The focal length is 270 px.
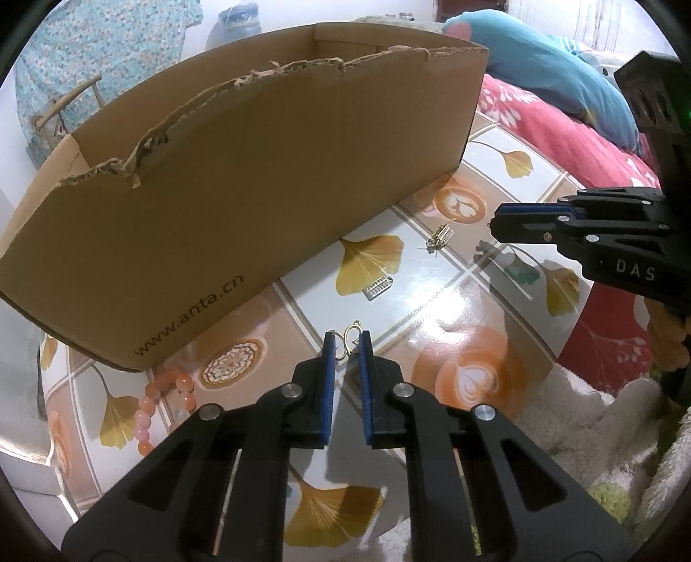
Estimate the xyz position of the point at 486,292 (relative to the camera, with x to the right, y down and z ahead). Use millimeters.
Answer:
(83, 10, 144)

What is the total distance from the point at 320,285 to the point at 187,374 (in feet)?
0.307

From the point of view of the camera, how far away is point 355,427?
0.356 ft

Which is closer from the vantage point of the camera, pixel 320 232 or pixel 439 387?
pixel 439 387

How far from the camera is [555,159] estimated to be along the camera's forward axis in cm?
24.2

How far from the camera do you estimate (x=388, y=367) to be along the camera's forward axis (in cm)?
9.3

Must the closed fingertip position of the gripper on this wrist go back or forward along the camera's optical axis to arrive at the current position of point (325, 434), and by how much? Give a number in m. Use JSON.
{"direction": "back", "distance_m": 0.066}

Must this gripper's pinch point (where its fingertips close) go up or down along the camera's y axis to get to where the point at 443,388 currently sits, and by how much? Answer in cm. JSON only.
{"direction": "down", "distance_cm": 2.1}

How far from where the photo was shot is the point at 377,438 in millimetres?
64

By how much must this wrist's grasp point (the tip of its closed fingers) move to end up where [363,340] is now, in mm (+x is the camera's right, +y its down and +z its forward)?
(7, -7, -17)

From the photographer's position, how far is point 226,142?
7.3cm

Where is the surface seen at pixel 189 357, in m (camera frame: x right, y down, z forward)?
(-0.091, 0.047, 0.127)

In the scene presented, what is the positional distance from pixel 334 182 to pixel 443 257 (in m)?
0.081

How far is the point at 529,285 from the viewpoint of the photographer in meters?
0.145

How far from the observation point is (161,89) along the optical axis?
16.4 centimetres

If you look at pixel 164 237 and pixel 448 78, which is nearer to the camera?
pixel 164 237

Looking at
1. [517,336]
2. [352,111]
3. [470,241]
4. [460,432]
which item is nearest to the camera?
[460,432]

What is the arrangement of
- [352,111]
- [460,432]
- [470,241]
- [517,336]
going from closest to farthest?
[460,432]
[352,111]
[517,336]
[470,241]

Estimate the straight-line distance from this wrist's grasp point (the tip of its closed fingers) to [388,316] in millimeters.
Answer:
26

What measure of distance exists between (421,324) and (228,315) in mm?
108

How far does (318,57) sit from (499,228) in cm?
28.9

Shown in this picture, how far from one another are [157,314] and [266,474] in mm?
95

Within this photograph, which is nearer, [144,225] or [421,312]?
[144,225]

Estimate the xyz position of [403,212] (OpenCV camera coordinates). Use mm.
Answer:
(39, -44, 180)

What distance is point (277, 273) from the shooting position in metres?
0.148

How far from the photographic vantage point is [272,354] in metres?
0.129

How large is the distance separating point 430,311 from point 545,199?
0.559 feet
